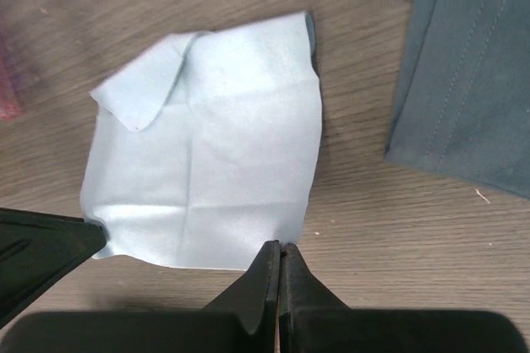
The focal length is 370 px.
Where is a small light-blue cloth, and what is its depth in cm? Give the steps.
Position in the image: (204, 155)
Endpoints: (198, 267), (205, 33)
Size in pixels = √((205 − 198)² + (267 − 33)²) = 234 px
True size ≈ 11.3 cm
Depth = focal length × true size ÷ size in pixels = 370 × 11.3 ÷ 234 = 17.9 cm
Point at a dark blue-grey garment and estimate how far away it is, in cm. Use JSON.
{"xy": [520, 114], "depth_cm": 13.2}
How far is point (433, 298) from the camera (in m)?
0.176
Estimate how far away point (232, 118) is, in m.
0.176
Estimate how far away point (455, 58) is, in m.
0.133
